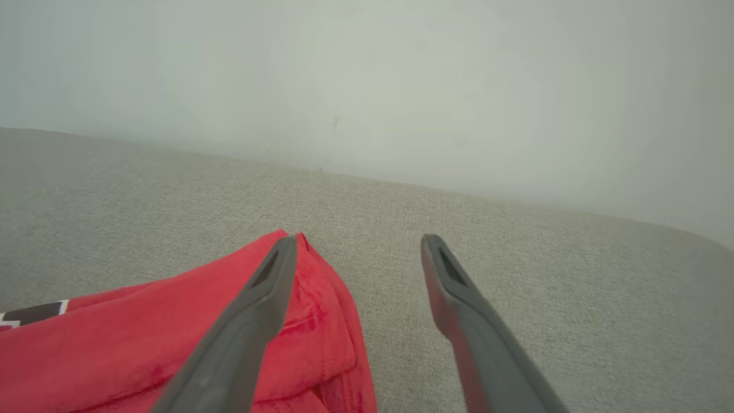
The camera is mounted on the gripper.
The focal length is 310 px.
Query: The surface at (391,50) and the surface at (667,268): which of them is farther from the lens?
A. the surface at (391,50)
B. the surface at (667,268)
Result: A. the surface at (391,50)
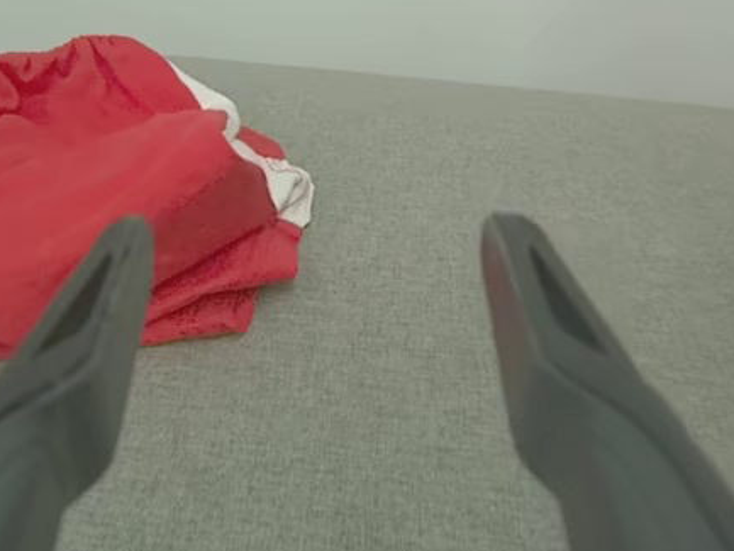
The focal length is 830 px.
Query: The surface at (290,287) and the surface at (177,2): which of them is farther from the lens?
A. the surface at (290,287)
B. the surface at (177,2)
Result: B. the surface at (177,2)
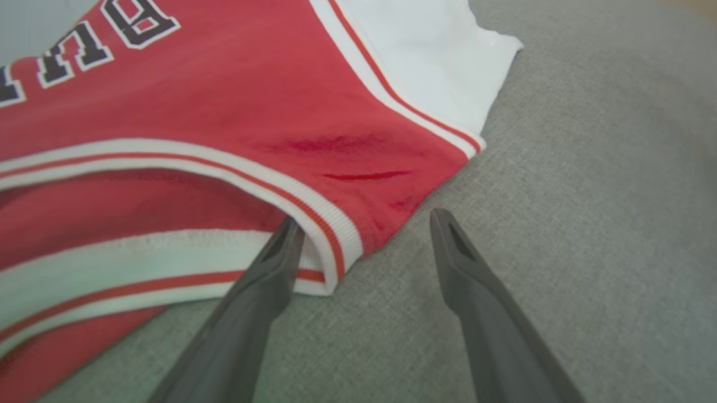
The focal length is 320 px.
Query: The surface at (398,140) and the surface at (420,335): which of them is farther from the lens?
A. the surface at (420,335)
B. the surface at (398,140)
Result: B. the surface at (398,140)
